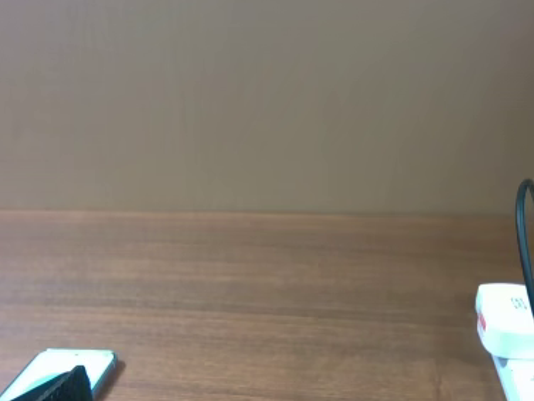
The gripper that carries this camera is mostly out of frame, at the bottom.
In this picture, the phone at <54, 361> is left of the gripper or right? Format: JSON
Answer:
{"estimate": "left"}
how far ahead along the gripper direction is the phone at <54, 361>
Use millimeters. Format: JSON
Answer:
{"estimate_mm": 218}
